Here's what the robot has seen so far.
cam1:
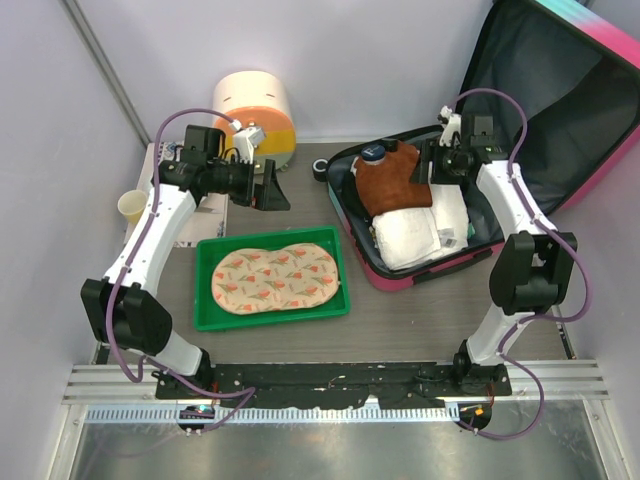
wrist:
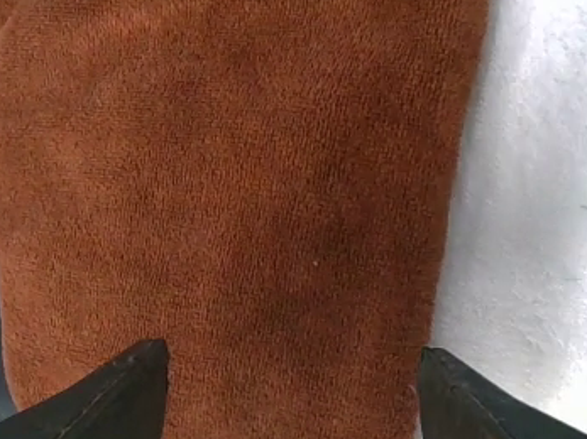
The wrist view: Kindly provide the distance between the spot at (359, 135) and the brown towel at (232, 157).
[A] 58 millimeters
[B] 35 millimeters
B
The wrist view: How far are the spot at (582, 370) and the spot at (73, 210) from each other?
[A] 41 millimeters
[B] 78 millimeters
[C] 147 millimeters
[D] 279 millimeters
C
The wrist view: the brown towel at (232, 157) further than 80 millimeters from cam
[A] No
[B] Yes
B
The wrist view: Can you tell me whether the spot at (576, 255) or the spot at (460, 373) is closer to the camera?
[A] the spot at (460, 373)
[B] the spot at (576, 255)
A
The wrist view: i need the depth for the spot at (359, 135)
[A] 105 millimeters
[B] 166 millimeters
B
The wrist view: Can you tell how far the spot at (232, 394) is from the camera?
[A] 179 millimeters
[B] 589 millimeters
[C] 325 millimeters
A
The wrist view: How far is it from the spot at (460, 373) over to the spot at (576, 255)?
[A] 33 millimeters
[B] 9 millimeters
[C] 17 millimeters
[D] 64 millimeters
D
